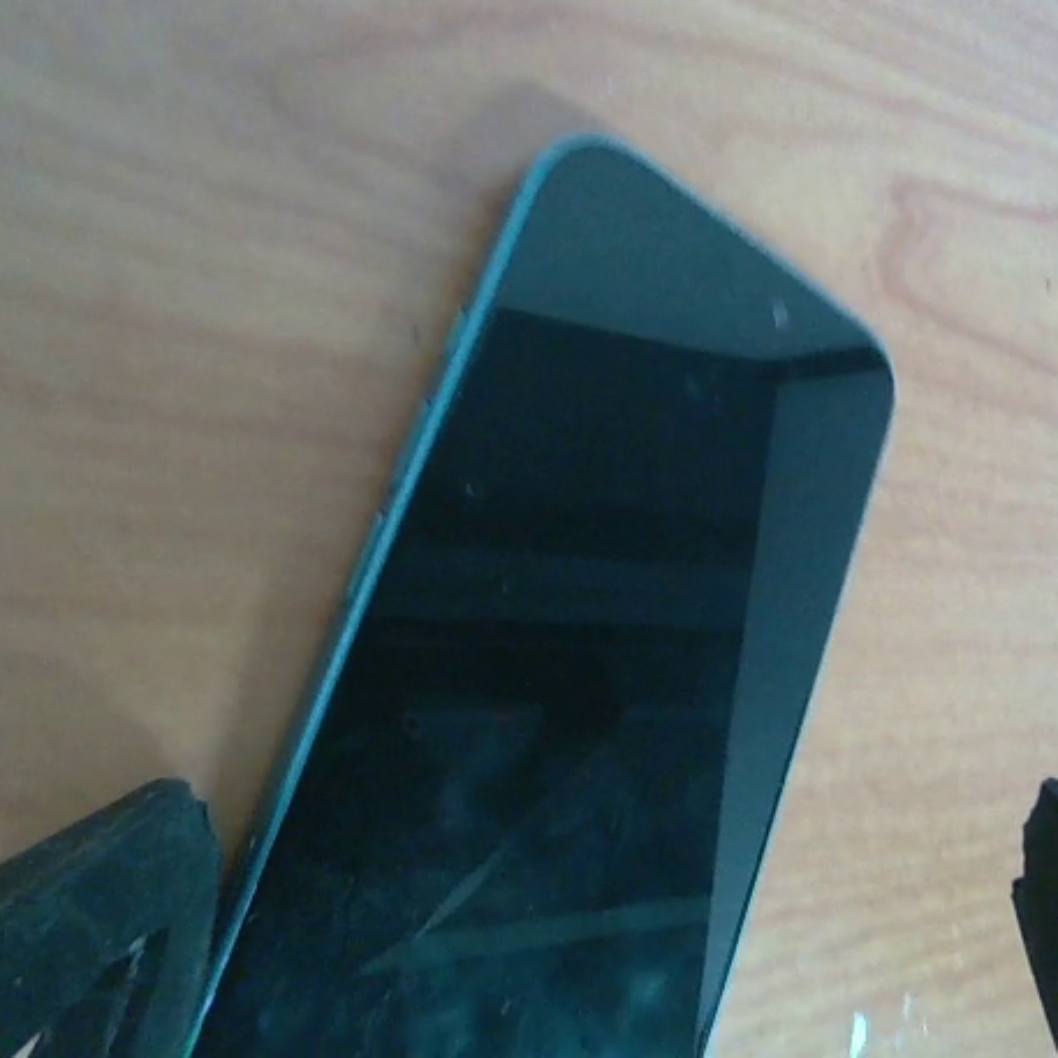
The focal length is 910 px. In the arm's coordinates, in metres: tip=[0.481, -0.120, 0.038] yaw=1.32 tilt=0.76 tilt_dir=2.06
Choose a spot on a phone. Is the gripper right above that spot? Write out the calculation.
Phone: pixel (503, 855)
Where the gripper would land: (505, 788)
Gap right in the picture ≈ 0.000 m
Gap up in the picture ≈ -0.008 m
Picture right, in the arm's axes = (cos(yaw), sin(yaw)) = (cos(1.32), sin(1.32)) = (0.248, 0.969)
Picture up, in the arm's axes = (-sin(yaw), cos(yaw)) = (-0.969, 0.248)
Move = gap right × picture right + gap up × picture up = 0.000 × (0.248, 0.969) + (-0.008) × (-0.969, 0.248) = (0.008, -0.002) m
Goal = tip + move = (0.481, -0.120) + (0.008, -0.002) = (0.489, -0.122) m
Distance to move = √(0.008² + (-0.002)²) = 0.008 m
Lined up (within 0.02 m)? 0.008 < 0.02, so yes
